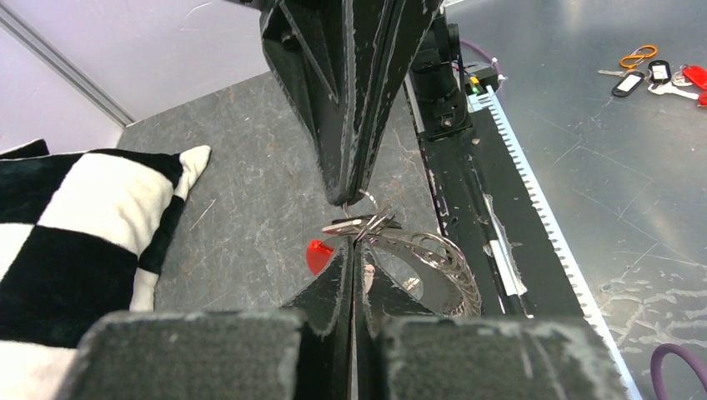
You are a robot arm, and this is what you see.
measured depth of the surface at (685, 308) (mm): 333
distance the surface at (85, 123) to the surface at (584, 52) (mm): 1037
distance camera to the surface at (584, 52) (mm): 546
